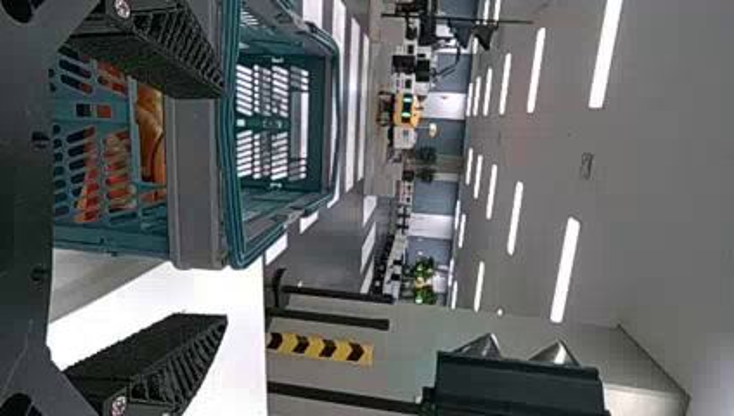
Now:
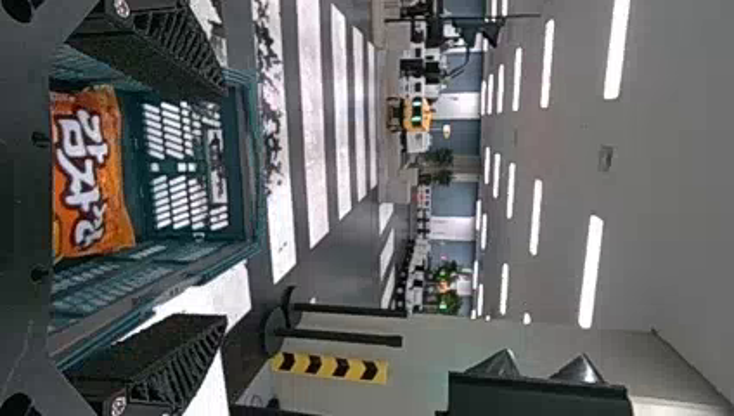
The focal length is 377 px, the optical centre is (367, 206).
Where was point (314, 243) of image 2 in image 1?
[303, 229]
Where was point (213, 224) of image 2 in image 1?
[292, 176]
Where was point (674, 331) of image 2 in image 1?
[638, 327]
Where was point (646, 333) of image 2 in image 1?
[612, 329]
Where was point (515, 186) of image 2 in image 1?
[496, 187]
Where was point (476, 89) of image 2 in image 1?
[464, 90]
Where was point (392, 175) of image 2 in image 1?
[377, 169]
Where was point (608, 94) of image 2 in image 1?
[593, 103]
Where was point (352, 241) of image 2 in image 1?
[338, 230]
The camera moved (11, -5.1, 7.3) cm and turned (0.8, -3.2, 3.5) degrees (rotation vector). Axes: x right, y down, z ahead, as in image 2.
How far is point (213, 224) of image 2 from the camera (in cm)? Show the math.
Match in image 1: (292, 176)
Lens distortion: small
With the camera's turn undone = (292, 176) rotated by (-0.8, 3.2, -3.5) degrees = (312, 185)
Parallax in x = 312 - 213 = 99 px
Pixels from centre = 312 - 367 = -55 px
Depth = (focal length * move right - pixels from centre * move ahead) / parallax = (377 * 11 - (-55) * 7.3) / 99 = (4147 - (-401.5)) / 99 = 4548.5 / 99 = 45.9 cm
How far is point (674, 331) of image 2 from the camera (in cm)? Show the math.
Match in image 1: (638, 327)
Lens distortion: small
With the camera's turn undone = (638, 327) rotated by (-0.8, 3.2, -3.5) degrees = (680, 320)
Parallax in y = 320 - 331 = -11 px
Pixels from centre = 320 - 206 = 114 px
Depth = (focal length * move down - pixels from centre * move ahead) / parallax = (377 * (-5.1) - 114 * 7.3) / (-11) = (-1922.7 - 832.2) / (-11) = -2754.9 / (-11) = 250.4 cm
